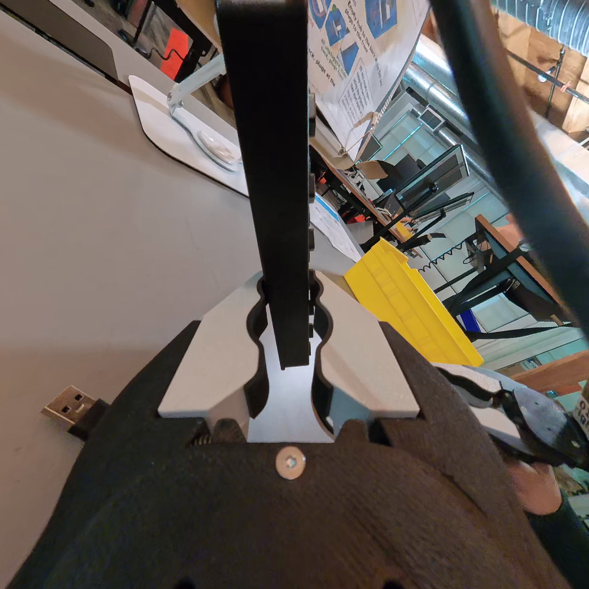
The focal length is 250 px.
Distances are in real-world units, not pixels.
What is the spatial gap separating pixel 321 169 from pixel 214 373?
2865 mm

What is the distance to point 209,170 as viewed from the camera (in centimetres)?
33.1

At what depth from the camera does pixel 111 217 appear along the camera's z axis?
0.18 meters

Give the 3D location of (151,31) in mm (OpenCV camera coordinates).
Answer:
(-1716, -3155, 2963)

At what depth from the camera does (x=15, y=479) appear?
89mm

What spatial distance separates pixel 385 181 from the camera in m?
4.65

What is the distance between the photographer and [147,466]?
2.08 inches

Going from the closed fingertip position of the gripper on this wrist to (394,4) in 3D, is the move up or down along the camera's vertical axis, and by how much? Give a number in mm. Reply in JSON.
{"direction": "up", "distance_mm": 340}

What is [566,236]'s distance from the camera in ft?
0.15

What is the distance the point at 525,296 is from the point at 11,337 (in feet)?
8.26

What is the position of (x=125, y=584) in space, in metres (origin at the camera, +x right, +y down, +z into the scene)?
(-0.025, 0.043, 0.037)

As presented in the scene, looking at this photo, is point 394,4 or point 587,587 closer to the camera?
point 587,587

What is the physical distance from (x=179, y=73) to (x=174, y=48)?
3.498 ft

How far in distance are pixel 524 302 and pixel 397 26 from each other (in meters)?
2.38

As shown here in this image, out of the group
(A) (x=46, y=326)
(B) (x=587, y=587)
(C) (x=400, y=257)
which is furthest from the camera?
(C) (x=400, y=257)

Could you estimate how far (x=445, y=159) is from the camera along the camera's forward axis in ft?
3.64

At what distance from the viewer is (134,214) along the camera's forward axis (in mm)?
200

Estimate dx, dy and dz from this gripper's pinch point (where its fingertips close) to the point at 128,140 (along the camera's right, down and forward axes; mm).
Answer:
(-167, -140, 97)

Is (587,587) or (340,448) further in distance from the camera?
(587,587)

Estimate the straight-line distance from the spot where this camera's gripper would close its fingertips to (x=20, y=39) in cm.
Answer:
33.0

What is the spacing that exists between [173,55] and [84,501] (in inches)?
127.17

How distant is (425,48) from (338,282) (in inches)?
266.24

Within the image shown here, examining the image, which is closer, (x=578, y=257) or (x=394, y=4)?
(x=578, y=257)

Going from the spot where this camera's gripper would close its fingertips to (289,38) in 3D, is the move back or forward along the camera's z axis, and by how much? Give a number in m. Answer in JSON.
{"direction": "back", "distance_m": 0.096}

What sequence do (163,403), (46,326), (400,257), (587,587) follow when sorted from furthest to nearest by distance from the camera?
(400,257) > (587,587) > (46,326) > (163,403)

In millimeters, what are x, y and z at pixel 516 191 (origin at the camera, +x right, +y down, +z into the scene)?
(42, -20, 47)

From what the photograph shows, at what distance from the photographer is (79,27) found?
0.31 m
